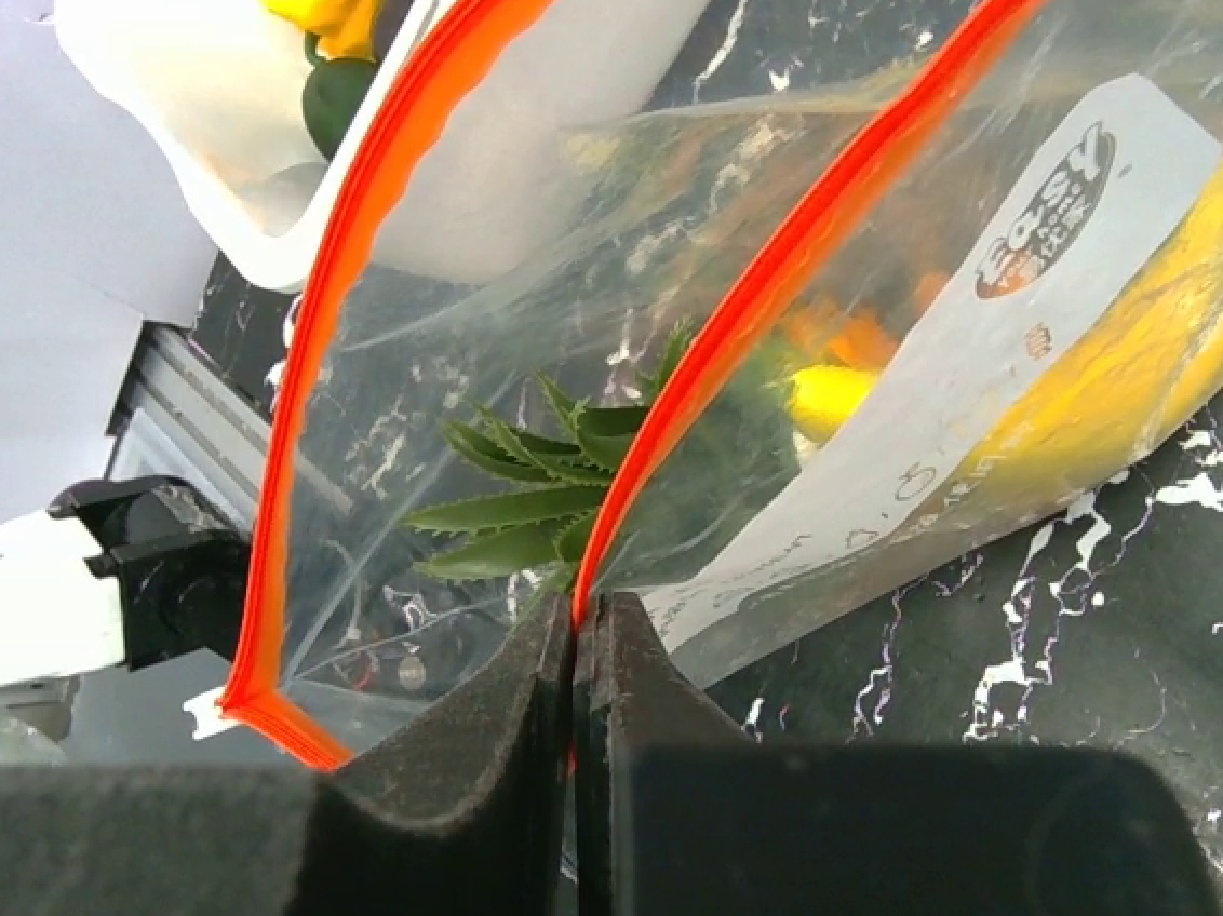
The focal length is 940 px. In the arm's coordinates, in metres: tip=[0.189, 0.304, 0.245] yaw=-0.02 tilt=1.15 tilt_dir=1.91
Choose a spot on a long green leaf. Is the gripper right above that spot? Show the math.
Long green leaf: pixel (552, 502)
Going straight down, the gripper lands at: (996, 622)
Offset right in the image ~ 0.000 m
Offset up in the image ~ 0.016 m
Image right, in the arm's axes = (cos(yaw), sin(yaw)) = (cos(-0.02), sin(-0.02)) = (1.000, -0.020)
Image up, in the arm's axes = (-sin(yaw), cos(yaw)) = (0.020, 1.000)
Move = offset right * image right + offset up * image up = 0.000 * (1.000, -0.020) + 0.016 * (0.020, 1.000) = (0.000, 0.016) m
New position = tip + move = (0.189, 0.304) + (0.000, 0.016) = (0.189, 0.320) m
Distance to move = sqrt(0.000**2 + 0.016**2) = 0.016 m
Lined up (within 0.02 m)? 0.016 < 0.02, so yes
